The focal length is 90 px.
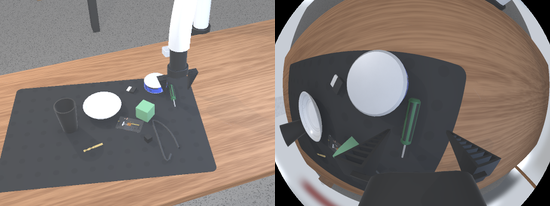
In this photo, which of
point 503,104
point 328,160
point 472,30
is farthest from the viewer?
point 328,160

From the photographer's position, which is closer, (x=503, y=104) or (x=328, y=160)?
(x=503, y=104)

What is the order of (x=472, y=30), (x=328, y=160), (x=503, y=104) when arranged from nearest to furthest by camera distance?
(x=472, y=30), (x=503, y=104), (x=328, y=160)

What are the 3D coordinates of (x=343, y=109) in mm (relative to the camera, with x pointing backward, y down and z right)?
(-144, 13, -133)

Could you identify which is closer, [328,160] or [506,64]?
[506,64]

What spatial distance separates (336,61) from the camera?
0.414 ft

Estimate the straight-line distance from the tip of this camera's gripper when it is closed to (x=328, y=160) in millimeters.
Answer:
341

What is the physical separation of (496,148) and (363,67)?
13.85 inches

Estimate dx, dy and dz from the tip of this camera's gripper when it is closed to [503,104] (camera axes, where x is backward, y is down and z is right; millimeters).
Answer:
(-10, -38, 195)

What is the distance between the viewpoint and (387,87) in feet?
0.332

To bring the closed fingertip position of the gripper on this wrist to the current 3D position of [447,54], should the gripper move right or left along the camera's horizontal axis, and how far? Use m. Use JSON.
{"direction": "right", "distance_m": 0.045}

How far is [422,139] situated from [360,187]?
32.1 cm

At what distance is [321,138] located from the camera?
0.532 ft

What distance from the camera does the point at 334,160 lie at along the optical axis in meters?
0.177

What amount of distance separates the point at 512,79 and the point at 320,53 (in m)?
0.462

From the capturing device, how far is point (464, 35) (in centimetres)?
11.7

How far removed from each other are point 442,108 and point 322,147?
35.8 cm

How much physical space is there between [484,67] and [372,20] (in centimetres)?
22.5

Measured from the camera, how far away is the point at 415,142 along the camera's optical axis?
0.502 ft

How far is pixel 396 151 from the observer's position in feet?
0.517

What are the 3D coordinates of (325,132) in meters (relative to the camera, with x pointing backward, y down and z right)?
(-0.157, 0.076, -0.225)

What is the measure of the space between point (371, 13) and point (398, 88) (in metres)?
0.171

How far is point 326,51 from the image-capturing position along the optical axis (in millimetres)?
120

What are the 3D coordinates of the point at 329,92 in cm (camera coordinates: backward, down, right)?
(-13.8, -2.2, -17.2)

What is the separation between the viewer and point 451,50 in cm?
12.4

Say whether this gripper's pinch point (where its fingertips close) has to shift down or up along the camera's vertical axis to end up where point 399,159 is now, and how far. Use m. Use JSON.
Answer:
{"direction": "down", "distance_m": 0.072}

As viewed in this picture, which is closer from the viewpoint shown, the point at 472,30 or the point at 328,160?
the point at 472,30
